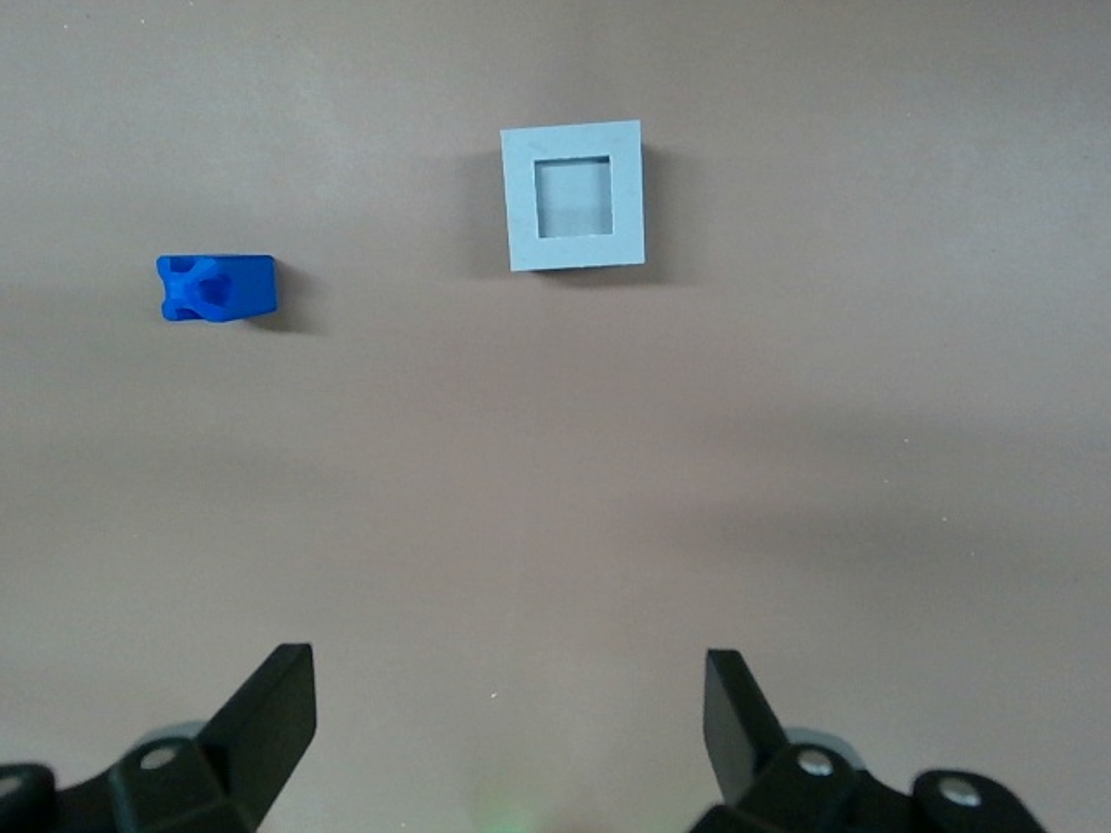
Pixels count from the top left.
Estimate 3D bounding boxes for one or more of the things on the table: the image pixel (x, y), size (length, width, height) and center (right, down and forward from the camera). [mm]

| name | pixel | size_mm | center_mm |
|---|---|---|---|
| blue plastic block | [214, 288] | [64, 45, 66] | [-256, -99, 514] |

